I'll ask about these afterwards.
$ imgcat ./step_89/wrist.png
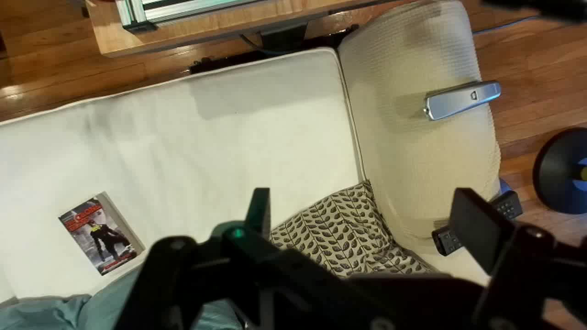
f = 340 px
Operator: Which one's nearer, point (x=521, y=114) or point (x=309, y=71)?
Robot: point (x=309, y=71)
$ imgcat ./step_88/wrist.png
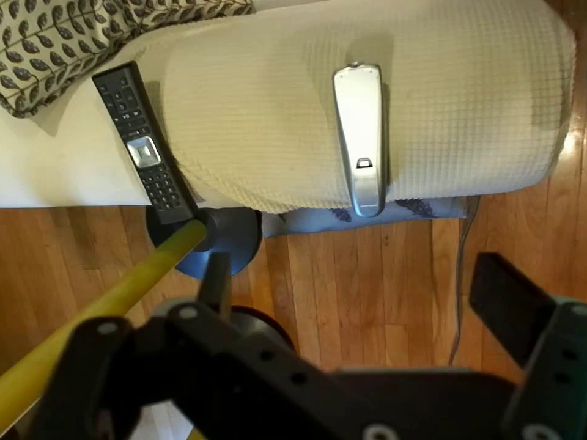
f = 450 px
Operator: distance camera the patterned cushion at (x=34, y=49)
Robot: roughly 48.5 cm
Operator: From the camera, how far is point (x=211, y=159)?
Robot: roughly 51.2 cm
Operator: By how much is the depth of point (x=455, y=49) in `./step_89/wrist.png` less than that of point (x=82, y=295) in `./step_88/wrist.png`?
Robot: 83.5 cm
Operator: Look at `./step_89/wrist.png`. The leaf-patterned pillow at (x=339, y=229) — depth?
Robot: roughly 76.0 cm
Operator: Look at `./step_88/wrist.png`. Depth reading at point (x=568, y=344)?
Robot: roughly 10.0 cm
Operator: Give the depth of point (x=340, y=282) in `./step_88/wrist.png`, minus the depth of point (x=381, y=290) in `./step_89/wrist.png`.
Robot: 114.6 cm
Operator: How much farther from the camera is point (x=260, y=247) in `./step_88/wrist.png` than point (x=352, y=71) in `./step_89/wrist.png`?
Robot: 49.5 cm
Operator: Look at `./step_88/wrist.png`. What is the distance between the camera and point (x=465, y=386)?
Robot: roughly 9.4 cm
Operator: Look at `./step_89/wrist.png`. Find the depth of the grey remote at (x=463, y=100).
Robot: roughly 61.3 cm
